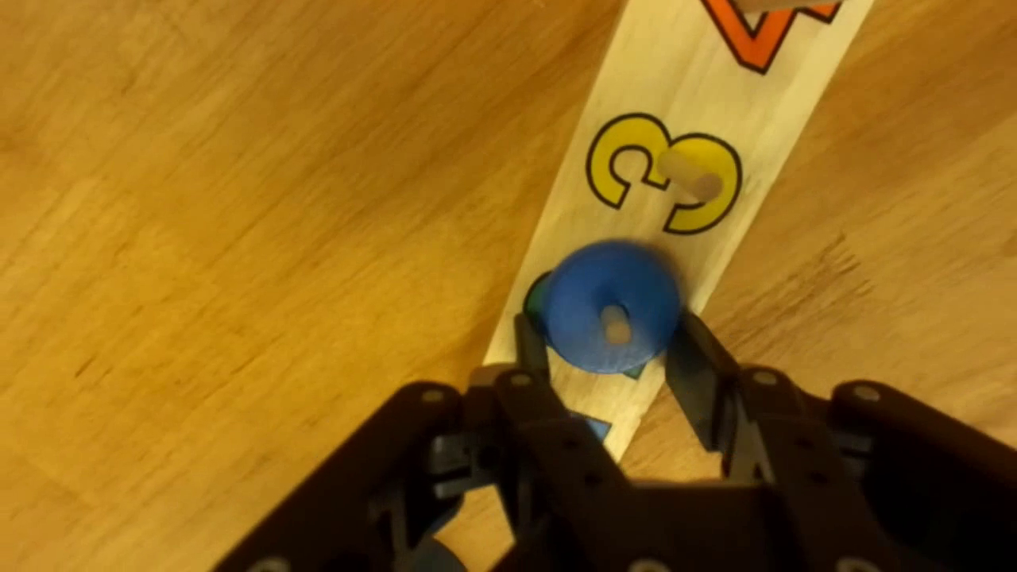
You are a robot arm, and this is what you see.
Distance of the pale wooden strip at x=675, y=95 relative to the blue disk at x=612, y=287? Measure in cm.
approximately 5.4 centimeters

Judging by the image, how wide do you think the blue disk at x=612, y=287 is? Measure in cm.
approximately 4.0 centimeters

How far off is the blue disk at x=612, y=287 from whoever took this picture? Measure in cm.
approximately 16.2 centimeters

